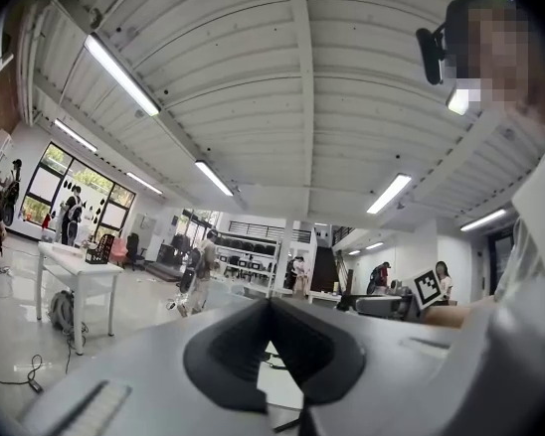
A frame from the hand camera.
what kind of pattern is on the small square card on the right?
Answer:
black and white blocky marker pattern
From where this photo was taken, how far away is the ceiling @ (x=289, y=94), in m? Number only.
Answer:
1.36
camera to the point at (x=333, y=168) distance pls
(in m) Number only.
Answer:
2.33
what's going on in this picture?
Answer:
it's a wide fisheye view of a bright, white workshop-like room with several people around, tables, shelves at the back, and a dark gripper in the foreground.
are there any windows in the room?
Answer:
yes, there are big dark-framed windows on the left side.
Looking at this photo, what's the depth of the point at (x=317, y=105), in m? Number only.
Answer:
1.42
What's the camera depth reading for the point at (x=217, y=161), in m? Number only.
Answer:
2.70
